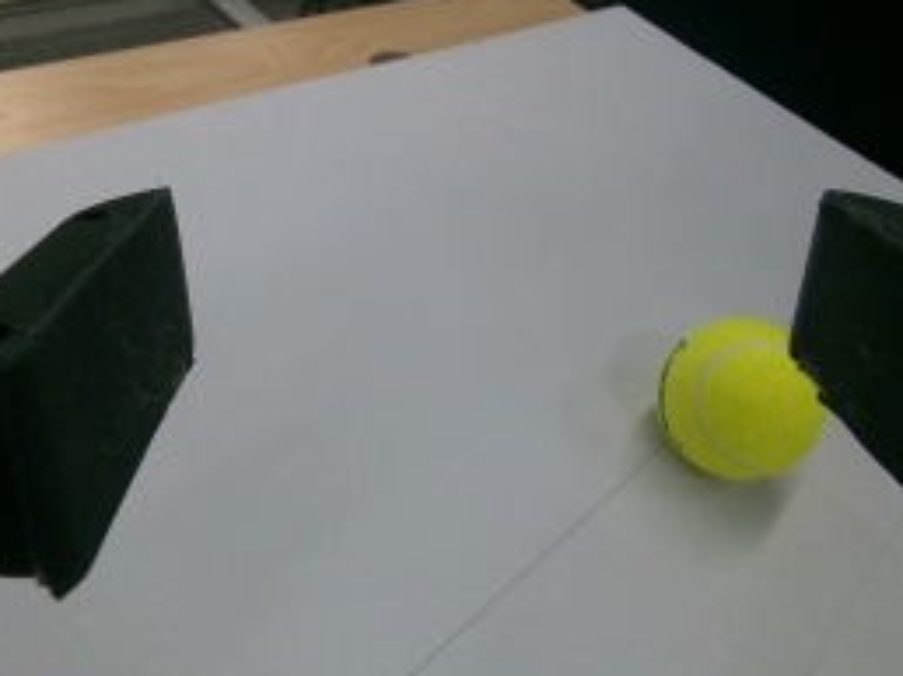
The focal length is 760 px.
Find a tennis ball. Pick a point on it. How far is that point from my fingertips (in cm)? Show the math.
Where the fingertips would meet: pixel (478, 265), depth ~ 10.8 cm
Tennis ball: pixel (740, 411), depth ~ 28.9 cm
Forward = object depth - fingertip depth = 28.9 - 10.8 = 18.1 cm
Right of the fingertips ~ 10.8 cm
Down from the fingertips ~ 4.8 cm
Distance = sqrt(forward**2 + right**2 + down**2) = sqrt(18.1**2 + 10.8**2 + 4.8**2) = 21.6 cm
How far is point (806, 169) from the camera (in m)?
0.570
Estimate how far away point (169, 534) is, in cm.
25.3
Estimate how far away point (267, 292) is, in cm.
34.1
